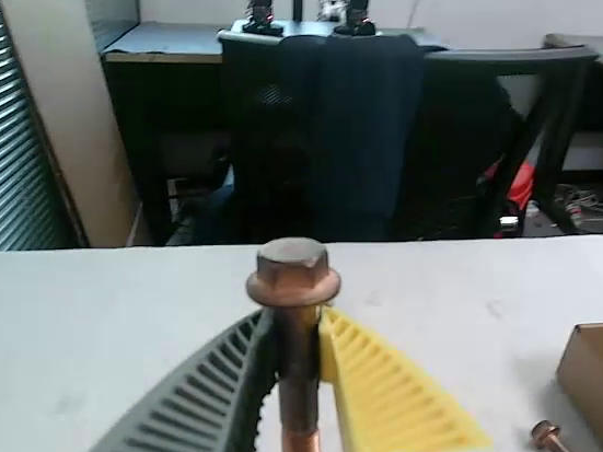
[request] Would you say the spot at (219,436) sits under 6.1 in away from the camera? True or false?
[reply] True.
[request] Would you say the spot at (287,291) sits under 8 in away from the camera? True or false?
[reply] True.
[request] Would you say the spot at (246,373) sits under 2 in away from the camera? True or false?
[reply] False.
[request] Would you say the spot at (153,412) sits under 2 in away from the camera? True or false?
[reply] False.
